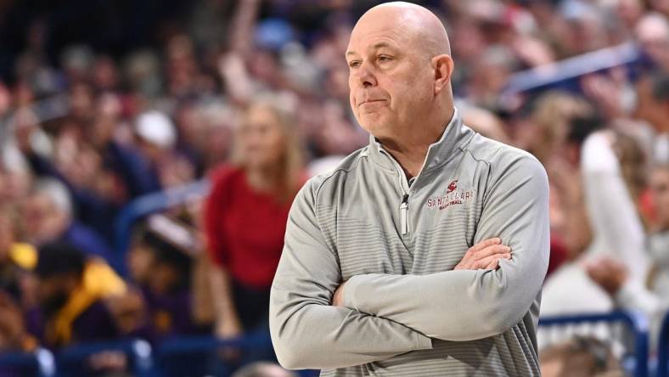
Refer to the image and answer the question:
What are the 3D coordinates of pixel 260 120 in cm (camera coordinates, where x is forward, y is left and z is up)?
(1141, 37, 34)

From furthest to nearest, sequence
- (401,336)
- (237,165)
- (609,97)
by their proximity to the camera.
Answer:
(609,97) > (237,165) > (401,336)

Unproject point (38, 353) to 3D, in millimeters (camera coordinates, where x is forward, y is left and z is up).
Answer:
(11164, 1450, -809)

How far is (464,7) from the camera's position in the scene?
2034cm

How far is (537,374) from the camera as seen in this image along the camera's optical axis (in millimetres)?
5160

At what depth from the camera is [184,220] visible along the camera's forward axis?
48.8 feet

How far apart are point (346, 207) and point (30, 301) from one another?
753 centimetres

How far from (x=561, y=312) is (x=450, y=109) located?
4.30 meters

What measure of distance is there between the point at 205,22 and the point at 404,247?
62.4 feet

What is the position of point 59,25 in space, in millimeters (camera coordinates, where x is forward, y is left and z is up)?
(24719, 2980, 1773)

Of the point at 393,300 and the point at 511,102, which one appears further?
the point at 511,102

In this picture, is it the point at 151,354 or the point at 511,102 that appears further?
the point at 511,102

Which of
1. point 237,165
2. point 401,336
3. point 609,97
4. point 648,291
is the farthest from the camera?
point 609,97

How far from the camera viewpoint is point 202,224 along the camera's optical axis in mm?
13953

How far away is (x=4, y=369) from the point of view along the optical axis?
11258 mm

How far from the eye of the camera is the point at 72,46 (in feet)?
80.0

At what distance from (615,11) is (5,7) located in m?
8.86

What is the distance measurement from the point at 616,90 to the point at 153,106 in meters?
6.18

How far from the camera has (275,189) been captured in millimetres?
11289

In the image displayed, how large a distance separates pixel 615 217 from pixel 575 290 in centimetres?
52

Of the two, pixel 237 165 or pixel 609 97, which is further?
pixel 609 97

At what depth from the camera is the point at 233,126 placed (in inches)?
712

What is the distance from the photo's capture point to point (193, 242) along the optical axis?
45.9ft
